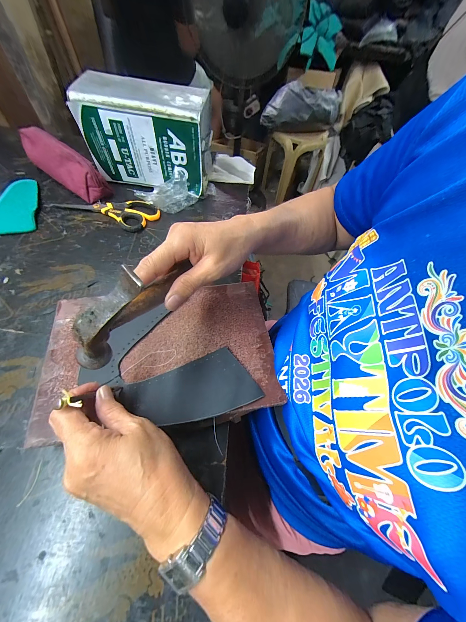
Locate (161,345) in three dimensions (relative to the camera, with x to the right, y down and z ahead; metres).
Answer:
(-0.091, 0.044, 0.296)

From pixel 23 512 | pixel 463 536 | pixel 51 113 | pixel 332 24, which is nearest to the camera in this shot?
pixel 463 536

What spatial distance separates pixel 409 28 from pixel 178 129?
162.1cm

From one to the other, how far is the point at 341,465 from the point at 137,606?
22.4 cm

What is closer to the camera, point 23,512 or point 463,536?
point 463,536

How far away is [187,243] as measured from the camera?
212 mm

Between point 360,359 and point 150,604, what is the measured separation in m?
0.29

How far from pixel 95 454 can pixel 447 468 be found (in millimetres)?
225

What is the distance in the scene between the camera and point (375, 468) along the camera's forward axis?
0.514 feet

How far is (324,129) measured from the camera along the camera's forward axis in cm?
131.0

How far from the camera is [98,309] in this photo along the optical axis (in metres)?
0.17

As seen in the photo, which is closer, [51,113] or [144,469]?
[144,469]

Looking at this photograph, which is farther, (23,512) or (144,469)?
(23,512)

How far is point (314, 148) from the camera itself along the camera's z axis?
131.1cm

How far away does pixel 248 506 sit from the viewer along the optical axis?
35.0cm

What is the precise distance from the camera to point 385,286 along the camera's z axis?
0.19 meters

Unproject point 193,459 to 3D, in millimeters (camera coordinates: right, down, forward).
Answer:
(-46, 172, 268)

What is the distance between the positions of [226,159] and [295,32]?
44.58 inches

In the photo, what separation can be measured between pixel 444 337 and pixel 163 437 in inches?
8.64

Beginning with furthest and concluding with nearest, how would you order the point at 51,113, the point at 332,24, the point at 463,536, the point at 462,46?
the point at 51,113
the point at 332,24
the point at 462,46
the point at 463,536

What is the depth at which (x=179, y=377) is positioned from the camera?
0.888 feet

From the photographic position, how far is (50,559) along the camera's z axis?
8.58 inches

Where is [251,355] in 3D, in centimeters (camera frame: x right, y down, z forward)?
(2.4, 5.7, 29.6)
